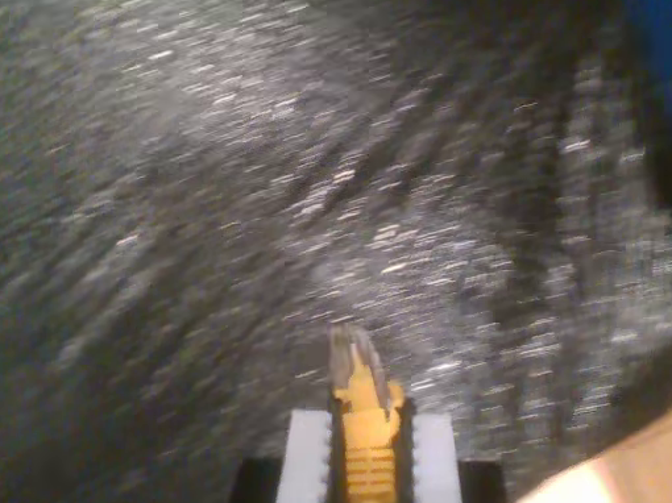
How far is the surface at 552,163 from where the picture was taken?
Roughly 37.3 centimeters.

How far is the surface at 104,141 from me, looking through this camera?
Roughly 36.2 centimeters.

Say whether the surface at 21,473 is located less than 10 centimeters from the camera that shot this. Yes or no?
No.

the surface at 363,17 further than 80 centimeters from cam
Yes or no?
No.

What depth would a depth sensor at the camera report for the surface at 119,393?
Roughly 35.9 centimeters.

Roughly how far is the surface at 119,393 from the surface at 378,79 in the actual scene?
Roughly 18.3 centimeters.

